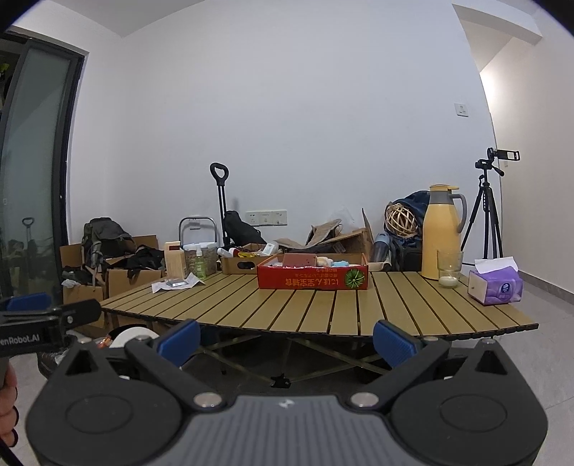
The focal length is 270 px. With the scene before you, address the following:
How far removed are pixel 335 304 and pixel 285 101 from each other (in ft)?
4.449

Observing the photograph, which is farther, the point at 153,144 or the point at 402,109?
the point at 153,144

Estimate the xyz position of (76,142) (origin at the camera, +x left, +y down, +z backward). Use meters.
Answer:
(1.648, -0.913, -1.450)

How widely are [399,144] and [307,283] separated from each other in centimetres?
110.8

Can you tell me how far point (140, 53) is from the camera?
1547 mm

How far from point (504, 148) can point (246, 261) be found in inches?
67.43

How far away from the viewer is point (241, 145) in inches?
60.81

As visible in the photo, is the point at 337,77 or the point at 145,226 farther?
the point at 145,226

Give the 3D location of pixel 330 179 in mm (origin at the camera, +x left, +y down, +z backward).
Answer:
(-247, -456, -1472)

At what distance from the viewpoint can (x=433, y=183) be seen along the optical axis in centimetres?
133.7

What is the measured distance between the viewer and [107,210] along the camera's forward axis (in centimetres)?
182.4

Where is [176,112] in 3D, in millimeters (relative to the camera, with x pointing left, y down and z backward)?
(798, -1054, -1586)

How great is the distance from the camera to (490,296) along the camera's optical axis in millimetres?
497

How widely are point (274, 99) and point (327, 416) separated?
1.741 meters

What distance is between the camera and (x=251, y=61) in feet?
4.676

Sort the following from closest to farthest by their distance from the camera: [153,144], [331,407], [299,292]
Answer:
1. [331,407]
2. [299,292]
3. [153,144]

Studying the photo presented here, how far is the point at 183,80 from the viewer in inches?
60.34

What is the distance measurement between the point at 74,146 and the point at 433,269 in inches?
94.60

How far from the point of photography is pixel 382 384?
0.205ft

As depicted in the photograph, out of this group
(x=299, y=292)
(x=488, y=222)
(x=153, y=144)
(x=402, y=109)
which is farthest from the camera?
(x=153, y=144)

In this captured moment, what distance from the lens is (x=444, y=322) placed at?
46.6 cm

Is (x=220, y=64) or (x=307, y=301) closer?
(x=307, y=301)

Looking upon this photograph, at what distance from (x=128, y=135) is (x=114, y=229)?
772 mm
